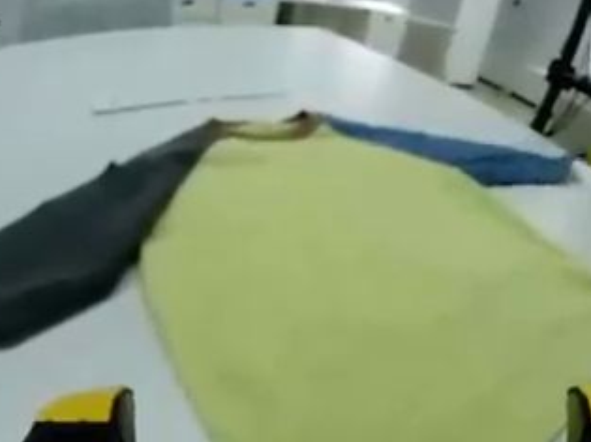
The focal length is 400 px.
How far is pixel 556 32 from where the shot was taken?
3.56 metres

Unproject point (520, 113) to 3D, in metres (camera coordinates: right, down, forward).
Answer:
(2.392, -1.186, 3.694)

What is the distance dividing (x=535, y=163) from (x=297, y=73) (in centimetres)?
43.2

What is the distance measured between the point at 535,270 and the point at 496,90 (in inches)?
194.99

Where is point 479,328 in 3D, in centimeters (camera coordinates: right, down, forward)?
(12.3, 7.3, 24.2)

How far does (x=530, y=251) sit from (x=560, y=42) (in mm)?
4782

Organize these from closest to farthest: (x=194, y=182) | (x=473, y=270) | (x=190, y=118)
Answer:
(x=473, y=270) → (x=194, y=182) → (x=190, y=118)

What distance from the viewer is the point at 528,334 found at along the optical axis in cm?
24.0

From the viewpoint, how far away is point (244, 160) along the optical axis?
37.7 cm

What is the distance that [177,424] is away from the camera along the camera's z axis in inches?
6.74

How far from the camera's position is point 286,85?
61.4 cm

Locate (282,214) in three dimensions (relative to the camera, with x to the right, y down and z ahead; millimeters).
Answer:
(-11, -5, 318)

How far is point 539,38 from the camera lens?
3767mm

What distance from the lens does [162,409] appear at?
177mm

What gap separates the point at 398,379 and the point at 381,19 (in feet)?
10.47

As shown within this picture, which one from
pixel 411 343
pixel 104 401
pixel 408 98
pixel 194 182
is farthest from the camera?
pixel 408 98

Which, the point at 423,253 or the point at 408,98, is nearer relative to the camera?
the point at 423,253

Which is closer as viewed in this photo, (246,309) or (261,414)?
(261,414)

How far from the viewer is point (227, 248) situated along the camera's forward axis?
0.906ft

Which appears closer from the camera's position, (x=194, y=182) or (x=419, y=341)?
(x=419, y=341)

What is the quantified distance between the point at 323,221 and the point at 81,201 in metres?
0.20

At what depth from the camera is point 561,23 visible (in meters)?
3.46

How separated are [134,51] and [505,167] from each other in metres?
0.71
